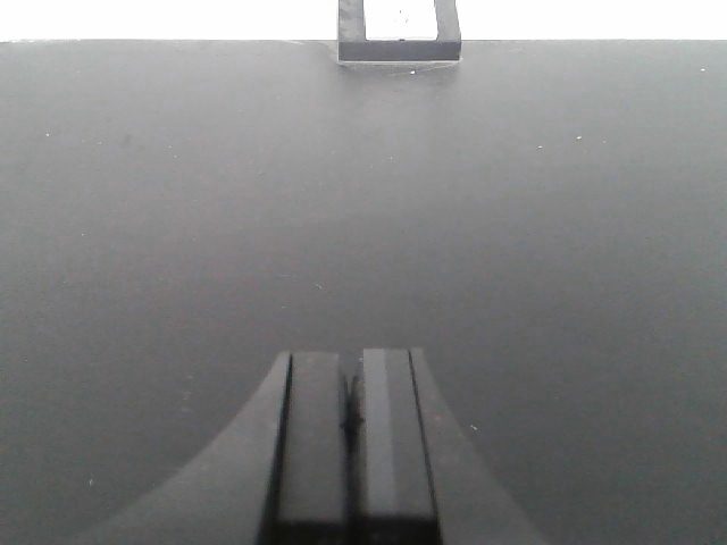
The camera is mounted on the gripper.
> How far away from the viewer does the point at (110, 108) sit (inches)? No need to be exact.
22 inches
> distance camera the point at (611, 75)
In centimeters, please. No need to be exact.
66 centimeters
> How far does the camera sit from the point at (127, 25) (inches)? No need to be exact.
29 inches
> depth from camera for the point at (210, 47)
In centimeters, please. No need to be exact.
71 centimeters
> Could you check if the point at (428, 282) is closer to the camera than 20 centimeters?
no
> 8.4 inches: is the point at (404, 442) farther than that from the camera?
no
